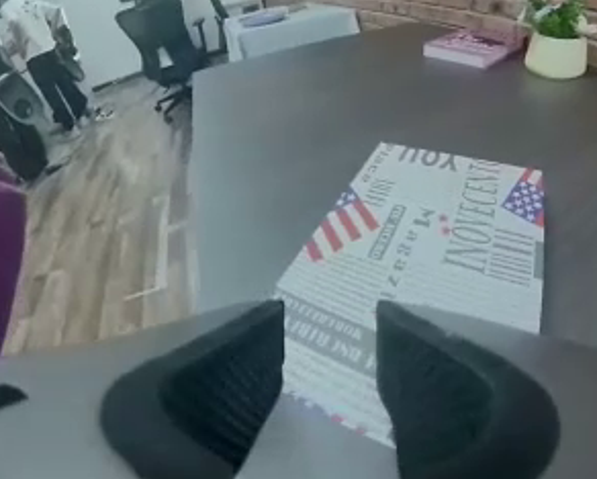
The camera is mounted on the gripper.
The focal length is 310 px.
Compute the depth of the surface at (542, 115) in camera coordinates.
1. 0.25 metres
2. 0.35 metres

2.

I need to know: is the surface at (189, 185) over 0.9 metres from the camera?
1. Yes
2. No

1.

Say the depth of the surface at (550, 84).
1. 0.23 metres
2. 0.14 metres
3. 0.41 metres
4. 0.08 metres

3.

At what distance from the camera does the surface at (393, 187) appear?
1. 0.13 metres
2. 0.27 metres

2.

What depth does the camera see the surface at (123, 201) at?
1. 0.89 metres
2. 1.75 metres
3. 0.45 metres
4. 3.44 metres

2.

